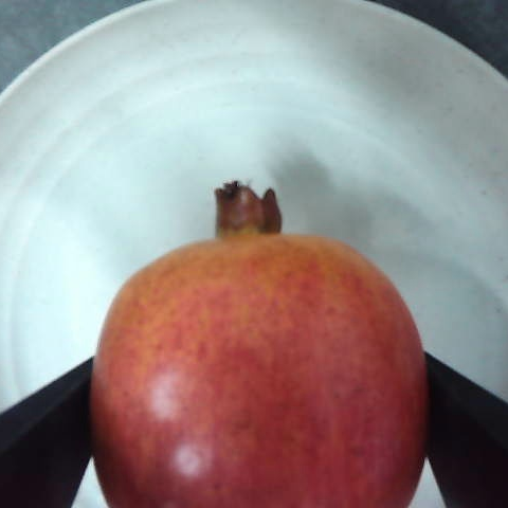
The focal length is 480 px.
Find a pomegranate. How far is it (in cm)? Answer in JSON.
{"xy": [259, 380], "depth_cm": 8.0}
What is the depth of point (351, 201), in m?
0.144
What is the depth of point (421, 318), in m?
0.143
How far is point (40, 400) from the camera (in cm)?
9.0
